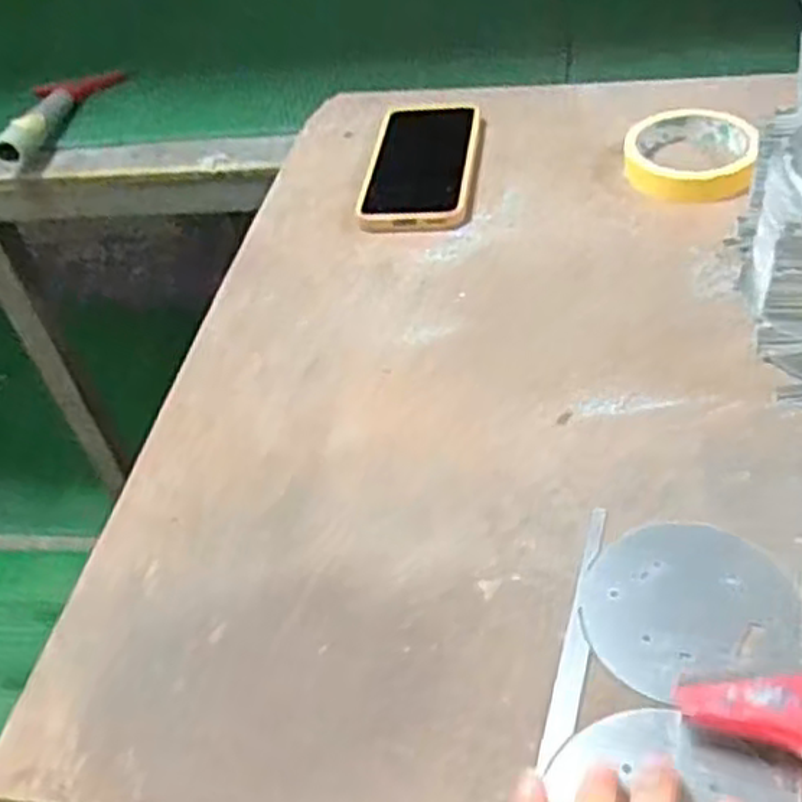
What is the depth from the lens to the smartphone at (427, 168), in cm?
70.3
